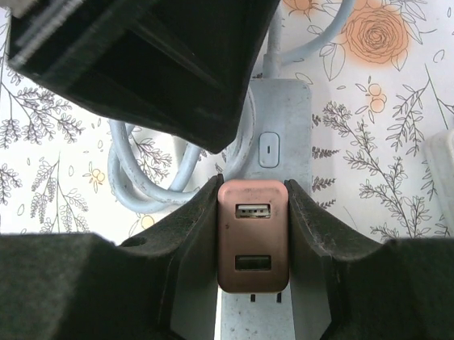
Before I do anything, I need to know how wide the plug is. I need it in centimetres.

2.4

How far should the jaws open to grab the button? I need it in centimetres.

1.0

real length of the plug? I need it in centimetres.

3.9

For the grey socket and the plug, whose distance to the camera is larger?

grey socket

So how far away from us is the button in this picture? I need it in centimetres.

16.2

What is the maximum extent of the button? I need it in centimetres.

1.8

